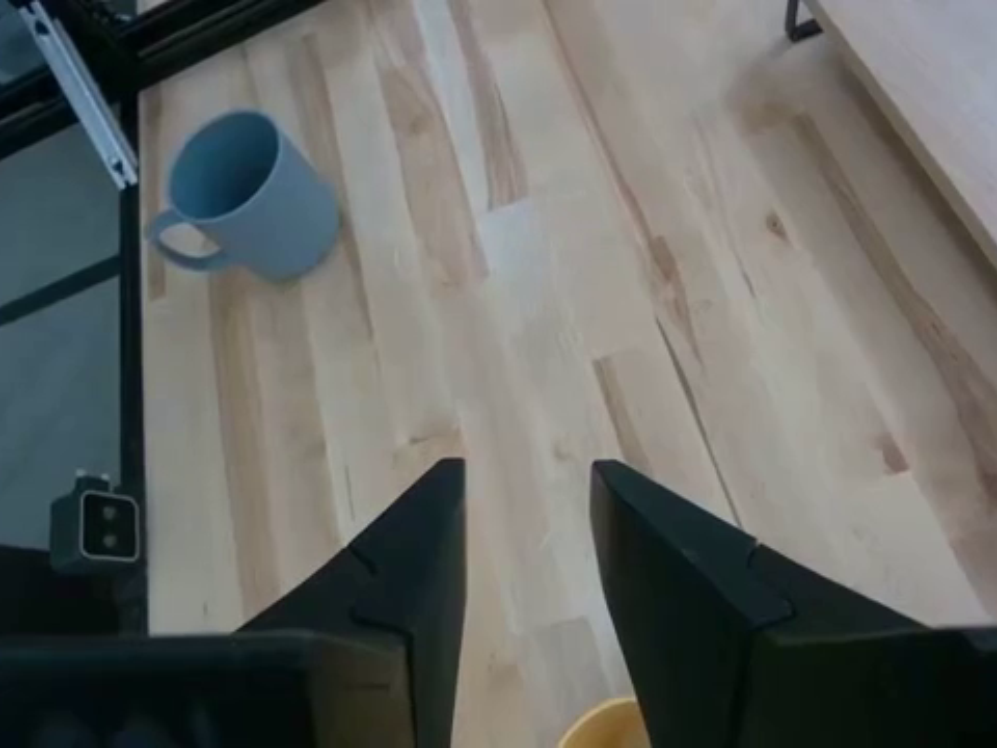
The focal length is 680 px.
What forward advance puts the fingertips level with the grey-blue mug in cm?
34.9 centimetres
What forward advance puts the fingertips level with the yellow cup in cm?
12.0 centimetres
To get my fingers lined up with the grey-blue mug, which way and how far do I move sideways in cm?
left by 15.4 centimetres
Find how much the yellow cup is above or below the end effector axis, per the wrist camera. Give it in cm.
down by 18.2 centimetres
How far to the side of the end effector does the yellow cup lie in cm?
right by 4.7 centimetres
